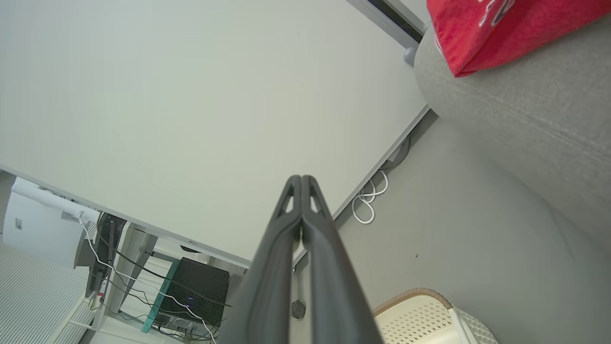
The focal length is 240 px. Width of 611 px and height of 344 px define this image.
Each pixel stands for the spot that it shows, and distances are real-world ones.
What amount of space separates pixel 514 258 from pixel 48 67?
3.810 feet

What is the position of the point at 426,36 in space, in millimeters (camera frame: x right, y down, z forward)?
(204, -224, 379)

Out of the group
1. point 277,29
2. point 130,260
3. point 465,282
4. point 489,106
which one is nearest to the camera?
point 489,106

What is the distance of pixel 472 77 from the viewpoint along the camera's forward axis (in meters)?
0.25

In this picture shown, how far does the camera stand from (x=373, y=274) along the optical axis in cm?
70.1

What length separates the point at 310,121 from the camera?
0.71m

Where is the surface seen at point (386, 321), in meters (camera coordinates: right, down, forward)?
(0.166, 0.300, 0.458)

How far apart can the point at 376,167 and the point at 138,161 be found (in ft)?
2.56

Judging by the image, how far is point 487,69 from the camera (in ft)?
0.76

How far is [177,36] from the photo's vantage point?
571 millimetres

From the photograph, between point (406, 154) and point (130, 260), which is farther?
point (130, 260)

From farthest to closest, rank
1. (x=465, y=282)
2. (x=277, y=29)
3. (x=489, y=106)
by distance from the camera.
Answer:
(x=277, y=29) → (x=465, y=282) → (x=489, y=106)

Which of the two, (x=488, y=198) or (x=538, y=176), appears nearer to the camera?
(x=538, y=176)

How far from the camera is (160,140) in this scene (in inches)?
27.77

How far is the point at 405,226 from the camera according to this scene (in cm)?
67.6

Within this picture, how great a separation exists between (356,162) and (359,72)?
286 millimetres

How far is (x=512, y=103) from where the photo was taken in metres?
0.20

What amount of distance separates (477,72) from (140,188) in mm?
932

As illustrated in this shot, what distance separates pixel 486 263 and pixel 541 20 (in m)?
0.47

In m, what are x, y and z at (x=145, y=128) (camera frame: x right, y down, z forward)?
(-0.469, -0.125, 0.684)

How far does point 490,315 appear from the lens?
0.41 meters

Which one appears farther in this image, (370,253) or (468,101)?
(370,253)

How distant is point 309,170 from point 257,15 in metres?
0.46
